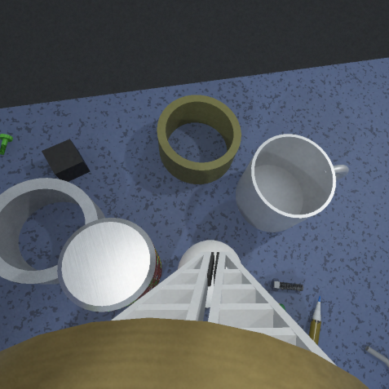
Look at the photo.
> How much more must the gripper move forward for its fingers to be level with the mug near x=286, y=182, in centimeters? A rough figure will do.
27 centimeters
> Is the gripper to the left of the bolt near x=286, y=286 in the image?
yes
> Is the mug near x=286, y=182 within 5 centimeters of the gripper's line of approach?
no
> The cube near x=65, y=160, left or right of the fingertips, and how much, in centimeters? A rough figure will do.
left: 17 centimeters
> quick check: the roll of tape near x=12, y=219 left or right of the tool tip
left
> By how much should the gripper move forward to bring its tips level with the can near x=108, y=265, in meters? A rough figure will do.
0.08 meters
